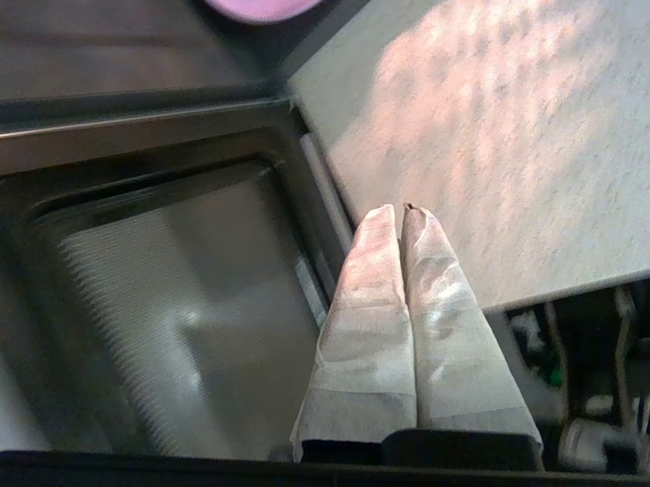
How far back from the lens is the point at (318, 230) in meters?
About 0.393 metres.
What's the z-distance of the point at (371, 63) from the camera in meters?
About 0.325 metres.
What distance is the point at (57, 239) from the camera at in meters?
About 0.267 metres.
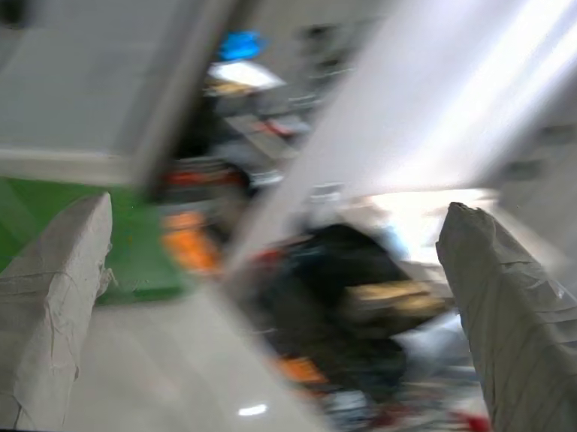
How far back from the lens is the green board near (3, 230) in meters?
About 0.656 metres.
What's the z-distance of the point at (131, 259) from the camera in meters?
About 0.769 metres.
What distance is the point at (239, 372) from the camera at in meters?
About 0.717 metres.
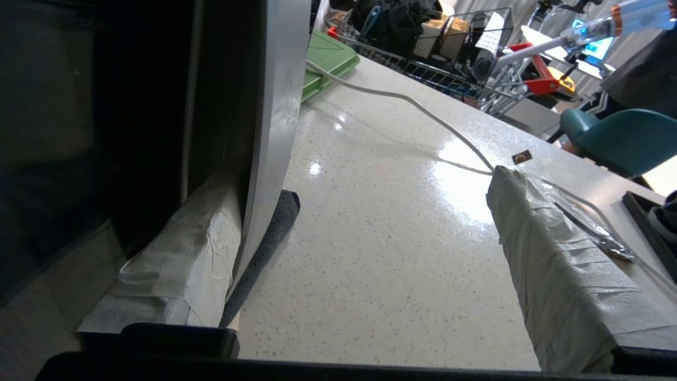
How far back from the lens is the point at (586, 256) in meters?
About 0.085 metres.
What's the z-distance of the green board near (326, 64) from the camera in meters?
About 0.549 metres.
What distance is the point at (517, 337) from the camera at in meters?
About 0.320 metres.
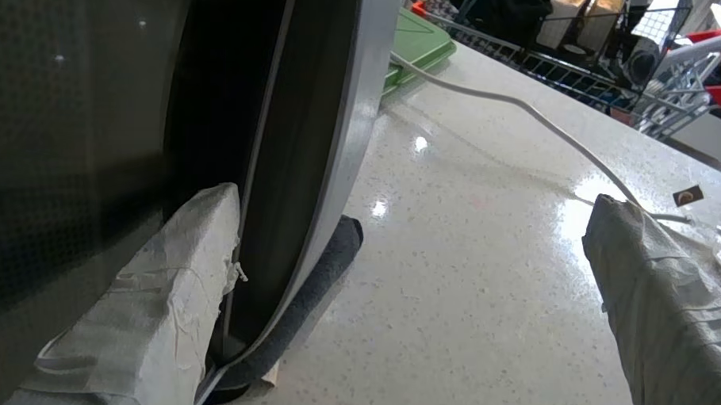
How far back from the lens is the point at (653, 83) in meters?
About 1.110 metres.
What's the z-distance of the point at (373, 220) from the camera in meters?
About 0.424 metres.
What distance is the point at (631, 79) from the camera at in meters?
About 1.082 metres.
